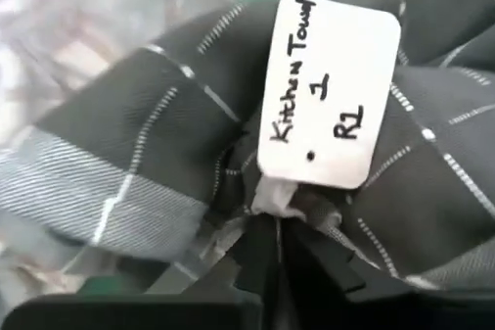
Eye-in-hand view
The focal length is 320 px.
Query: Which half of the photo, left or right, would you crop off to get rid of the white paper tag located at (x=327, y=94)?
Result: right
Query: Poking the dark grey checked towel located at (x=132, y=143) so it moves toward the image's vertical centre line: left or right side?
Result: left
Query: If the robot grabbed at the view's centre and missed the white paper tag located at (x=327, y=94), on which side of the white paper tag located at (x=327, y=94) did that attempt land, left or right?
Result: left
